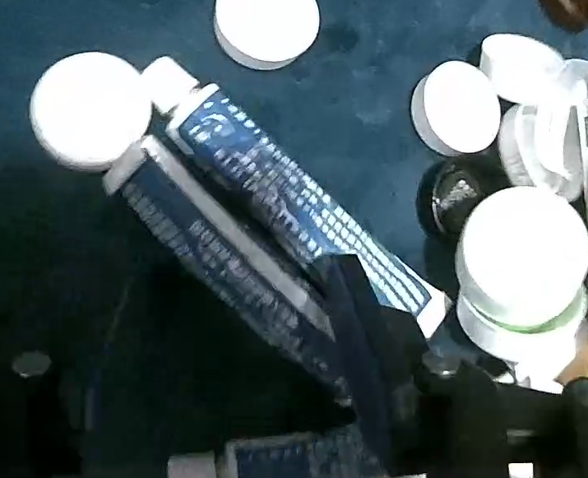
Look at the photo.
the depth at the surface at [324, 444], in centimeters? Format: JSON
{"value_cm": 12.6}
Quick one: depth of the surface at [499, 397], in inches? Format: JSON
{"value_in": 3.2}
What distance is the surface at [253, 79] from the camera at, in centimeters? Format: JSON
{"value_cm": 14.7}
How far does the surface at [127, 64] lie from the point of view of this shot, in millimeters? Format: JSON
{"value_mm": 137}
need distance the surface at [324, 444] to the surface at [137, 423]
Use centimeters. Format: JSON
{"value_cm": 5.1}
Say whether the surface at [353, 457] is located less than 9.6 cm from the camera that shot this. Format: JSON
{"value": false}
